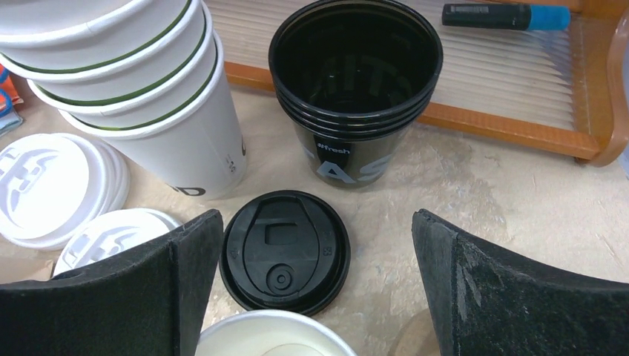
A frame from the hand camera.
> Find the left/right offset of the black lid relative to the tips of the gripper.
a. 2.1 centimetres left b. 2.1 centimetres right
a.
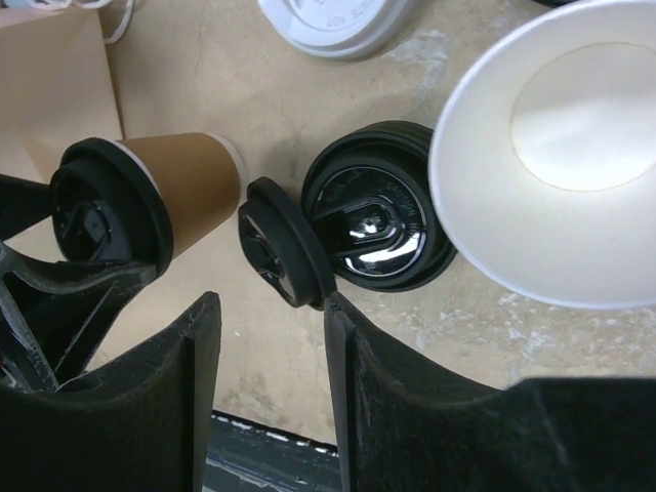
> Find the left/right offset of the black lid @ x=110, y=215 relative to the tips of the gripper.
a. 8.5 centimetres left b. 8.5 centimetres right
a.
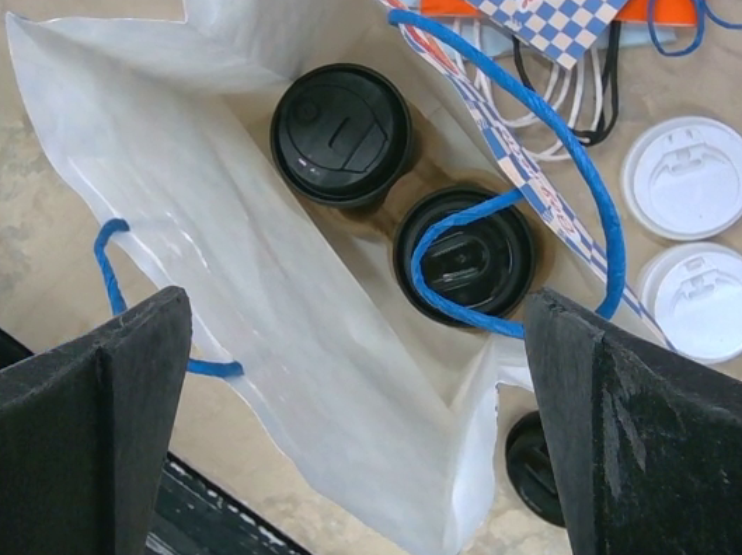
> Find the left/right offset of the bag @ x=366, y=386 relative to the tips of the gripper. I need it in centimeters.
0.3 centimetres right
